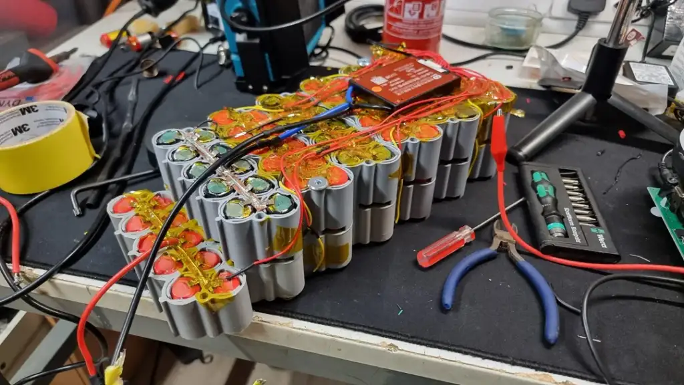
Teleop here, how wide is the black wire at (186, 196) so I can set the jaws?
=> 0.004 m
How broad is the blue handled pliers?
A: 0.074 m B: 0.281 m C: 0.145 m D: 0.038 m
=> A
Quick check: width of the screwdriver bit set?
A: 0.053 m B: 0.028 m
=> A
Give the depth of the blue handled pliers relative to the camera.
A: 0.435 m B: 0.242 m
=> A
